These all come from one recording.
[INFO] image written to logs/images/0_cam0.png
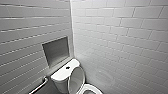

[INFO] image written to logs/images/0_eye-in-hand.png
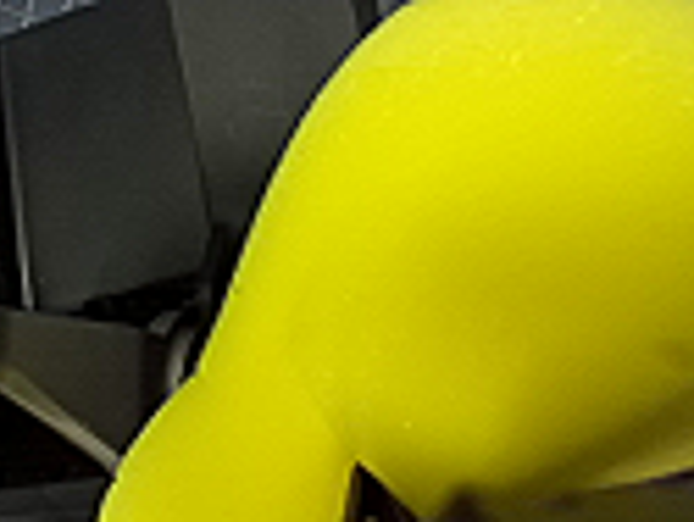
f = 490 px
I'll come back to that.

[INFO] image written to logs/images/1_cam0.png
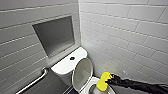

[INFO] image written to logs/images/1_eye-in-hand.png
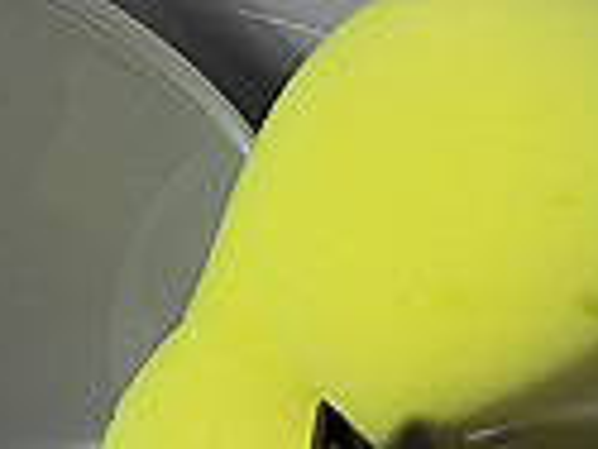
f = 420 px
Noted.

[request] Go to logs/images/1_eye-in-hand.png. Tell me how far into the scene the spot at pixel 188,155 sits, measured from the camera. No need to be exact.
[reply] 0.35m
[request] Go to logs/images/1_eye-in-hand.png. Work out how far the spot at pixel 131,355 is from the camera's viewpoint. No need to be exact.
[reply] 0.38m
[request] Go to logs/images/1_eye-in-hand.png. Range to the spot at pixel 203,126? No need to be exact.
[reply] 0.34m
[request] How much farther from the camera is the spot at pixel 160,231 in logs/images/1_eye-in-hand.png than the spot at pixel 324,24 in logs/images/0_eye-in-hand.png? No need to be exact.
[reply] 0.05m
